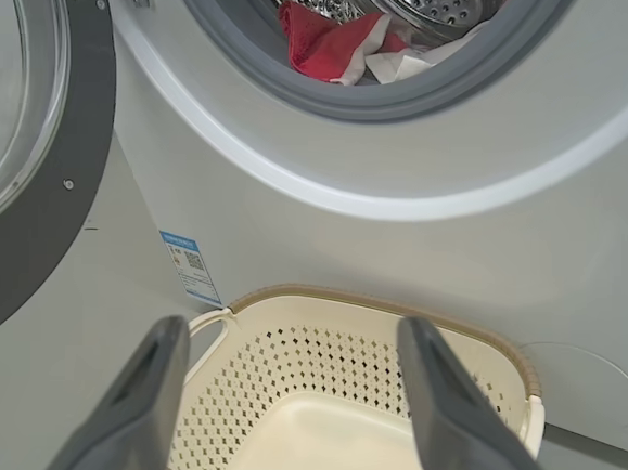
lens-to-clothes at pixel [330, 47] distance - 46.0 cm
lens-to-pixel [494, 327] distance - 43.0 cm
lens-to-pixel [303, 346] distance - 49.7 cm
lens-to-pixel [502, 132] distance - 36.1 cm
